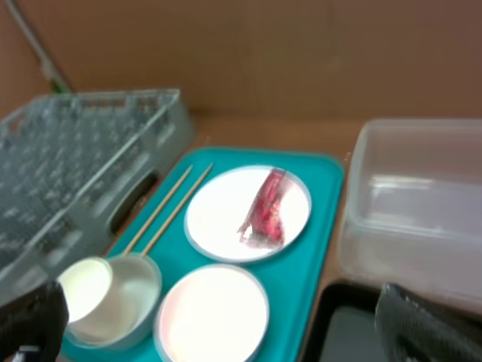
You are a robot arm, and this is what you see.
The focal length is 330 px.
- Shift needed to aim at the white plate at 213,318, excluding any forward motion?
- 0.9 cm to the left and 23.0 cm down
